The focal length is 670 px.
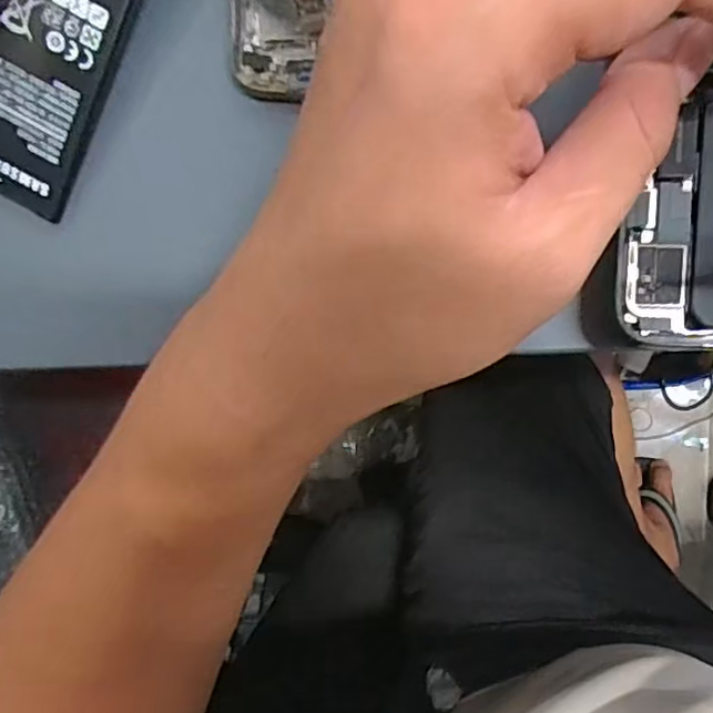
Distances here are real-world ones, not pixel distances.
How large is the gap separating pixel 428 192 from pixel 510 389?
0.365 m

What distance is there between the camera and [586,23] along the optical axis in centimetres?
12.6

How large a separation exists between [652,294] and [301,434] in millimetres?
107

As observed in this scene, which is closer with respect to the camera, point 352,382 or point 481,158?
point 481,158

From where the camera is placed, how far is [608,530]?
1.539 feet

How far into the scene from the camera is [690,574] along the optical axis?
0.893 m

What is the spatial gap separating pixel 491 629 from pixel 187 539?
310mm

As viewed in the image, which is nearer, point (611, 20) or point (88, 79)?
point (611, 20)

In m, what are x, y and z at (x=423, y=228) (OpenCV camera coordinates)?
(0.015, -0.024, 0.139)

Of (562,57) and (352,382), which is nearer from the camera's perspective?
(562,57)

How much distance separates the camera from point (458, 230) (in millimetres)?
139

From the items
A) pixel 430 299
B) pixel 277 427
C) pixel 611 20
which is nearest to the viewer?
pixel 611 20

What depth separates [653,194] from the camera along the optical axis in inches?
7.39

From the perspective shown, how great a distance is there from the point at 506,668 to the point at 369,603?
0.473 feet

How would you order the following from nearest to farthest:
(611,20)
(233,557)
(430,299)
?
(611,20), (430,299), (233,557)

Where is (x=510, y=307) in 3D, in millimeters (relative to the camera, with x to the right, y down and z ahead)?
(36, -10, 152)

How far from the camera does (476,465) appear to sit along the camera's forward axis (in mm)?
473

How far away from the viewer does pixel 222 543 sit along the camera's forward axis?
0.204m

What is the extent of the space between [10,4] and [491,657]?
41.2cm

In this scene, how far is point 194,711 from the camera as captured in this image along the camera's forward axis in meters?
0.292

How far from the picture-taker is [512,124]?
0.135m

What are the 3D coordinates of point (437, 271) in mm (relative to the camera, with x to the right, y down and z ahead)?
(18, -17, 144)
